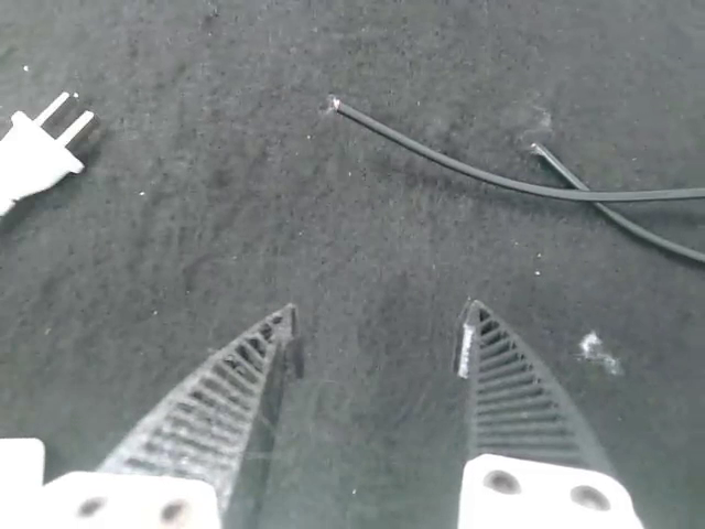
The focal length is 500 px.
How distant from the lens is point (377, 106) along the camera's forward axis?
16.7cm

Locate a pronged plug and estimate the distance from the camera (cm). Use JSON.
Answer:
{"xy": [33, 149], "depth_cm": 17.1}

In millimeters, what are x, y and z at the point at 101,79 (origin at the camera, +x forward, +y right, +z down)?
(178, -87, -63)

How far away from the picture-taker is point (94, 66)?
0.18 meters

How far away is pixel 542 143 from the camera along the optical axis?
0.16 meters

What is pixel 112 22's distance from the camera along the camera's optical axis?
7.17 inches

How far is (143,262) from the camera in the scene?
0.16 meters

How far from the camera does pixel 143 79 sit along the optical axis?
0.18 meters

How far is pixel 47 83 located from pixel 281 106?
86 millimetres

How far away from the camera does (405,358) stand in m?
0.15

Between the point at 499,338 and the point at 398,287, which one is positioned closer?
the point at 499,338

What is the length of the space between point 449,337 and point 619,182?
7.1cm

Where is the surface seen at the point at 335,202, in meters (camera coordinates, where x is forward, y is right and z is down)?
(0.162, -0.004, -0.018)

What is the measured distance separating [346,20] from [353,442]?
13.9cm

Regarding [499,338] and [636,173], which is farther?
[636,173]

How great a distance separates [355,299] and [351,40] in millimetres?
89

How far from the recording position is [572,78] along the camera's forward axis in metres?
0.16
